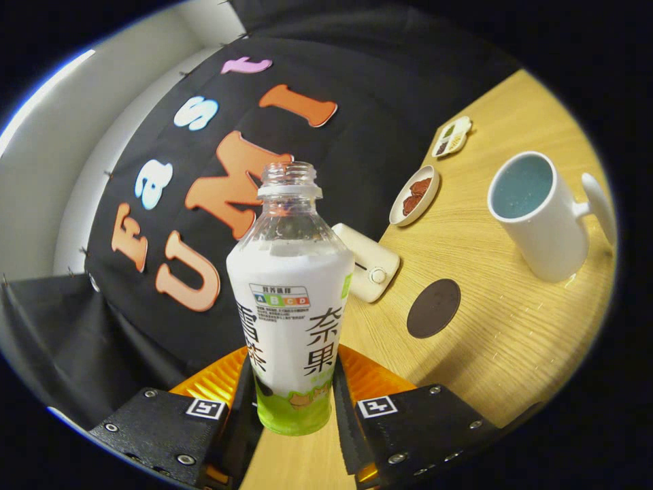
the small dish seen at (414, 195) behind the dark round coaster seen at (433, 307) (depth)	0.285 metres
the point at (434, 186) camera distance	0.465 metres
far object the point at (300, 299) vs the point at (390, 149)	The point at (390, 149)
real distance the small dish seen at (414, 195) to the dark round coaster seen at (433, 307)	0.388 metres
